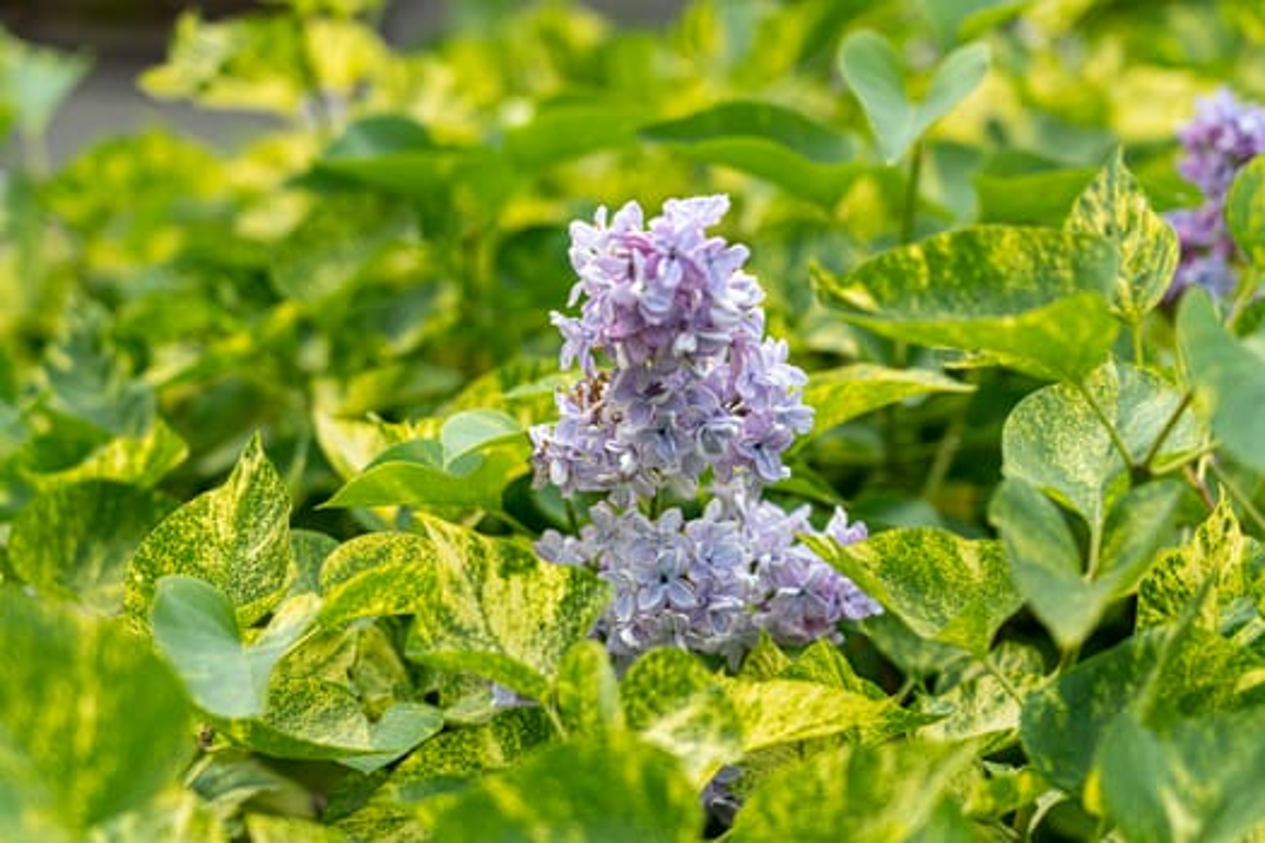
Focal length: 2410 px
**How much jaw opening does the dark green leaf at (x=222, y=644) require? Report lengths in cm. Digits only.**
3.6

**How far is the green leaf at (x=991, y=297) located from the dark green leaf at (x=222, y=644)? Report lengths in cm. Digits only.**
23.8

